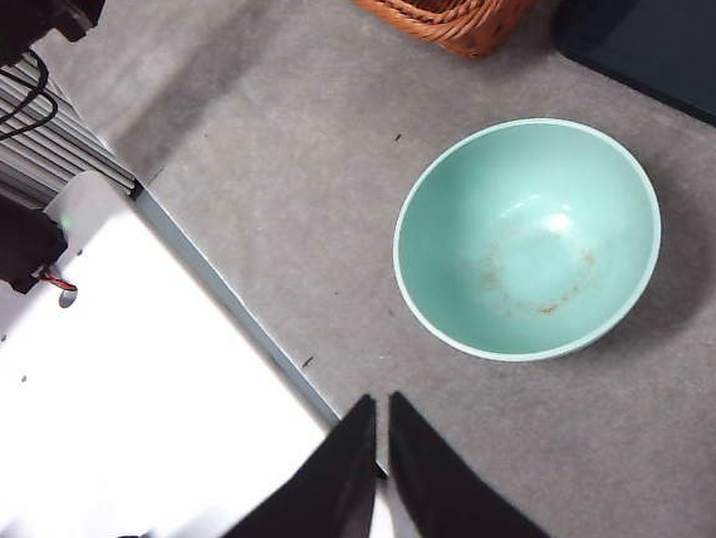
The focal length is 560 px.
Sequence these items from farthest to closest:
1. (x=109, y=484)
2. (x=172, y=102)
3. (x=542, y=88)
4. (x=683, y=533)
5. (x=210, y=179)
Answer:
(x=172, y=102), (x=210, y=179), (x=109, y=484), (x=542, y=88), (x=683, y=533)

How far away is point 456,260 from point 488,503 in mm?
239

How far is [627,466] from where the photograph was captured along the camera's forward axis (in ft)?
0.832

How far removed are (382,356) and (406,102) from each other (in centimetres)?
17.5

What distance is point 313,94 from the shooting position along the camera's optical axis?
42.5 cm

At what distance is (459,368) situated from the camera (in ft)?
0.998

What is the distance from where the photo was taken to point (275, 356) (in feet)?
1.185

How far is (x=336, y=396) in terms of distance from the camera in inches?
12.96

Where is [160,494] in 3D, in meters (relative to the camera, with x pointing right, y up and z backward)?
(-0.122, -0.140, -0.356)

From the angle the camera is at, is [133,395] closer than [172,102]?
Yes

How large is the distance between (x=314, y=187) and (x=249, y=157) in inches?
2.73

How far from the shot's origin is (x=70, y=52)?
1.959 ft

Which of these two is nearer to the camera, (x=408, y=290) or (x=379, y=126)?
(x=408, y=290)

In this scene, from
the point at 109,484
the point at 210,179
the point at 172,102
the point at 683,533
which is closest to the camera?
the point at 683,533

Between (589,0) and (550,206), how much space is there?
0.144m

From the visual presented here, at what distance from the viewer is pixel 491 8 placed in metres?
0.305

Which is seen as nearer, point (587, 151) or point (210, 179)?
point (587, 151)

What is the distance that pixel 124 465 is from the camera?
1.232 feet

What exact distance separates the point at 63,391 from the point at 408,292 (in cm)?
29.5

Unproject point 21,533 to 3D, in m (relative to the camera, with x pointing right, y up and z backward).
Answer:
(-0.230, -0.181, -0.394)

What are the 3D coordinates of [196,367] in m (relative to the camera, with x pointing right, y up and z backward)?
(-0.107, -0.065, -0.379)

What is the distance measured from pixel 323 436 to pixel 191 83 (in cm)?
32.8

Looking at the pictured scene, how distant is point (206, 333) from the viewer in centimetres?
38.6
